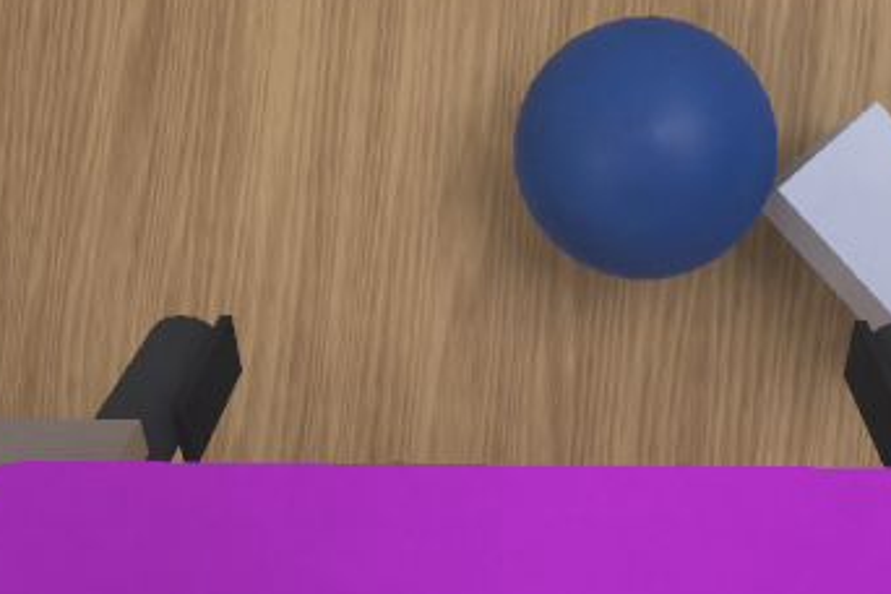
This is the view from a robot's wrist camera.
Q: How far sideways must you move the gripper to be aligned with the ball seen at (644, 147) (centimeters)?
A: Right 2.2 centimeters
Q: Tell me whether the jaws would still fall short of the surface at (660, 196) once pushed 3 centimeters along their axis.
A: Yes
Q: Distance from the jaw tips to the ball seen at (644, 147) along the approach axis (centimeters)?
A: Roughly 5.8 centimeters
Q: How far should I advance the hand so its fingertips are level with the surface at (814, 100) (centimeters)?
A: Roughly 12.2 centimeters
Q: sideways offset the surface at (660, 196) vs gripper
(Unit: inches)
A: Right 1.0 inches
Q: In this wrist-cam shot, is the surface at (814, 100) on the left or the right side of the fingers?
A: Right
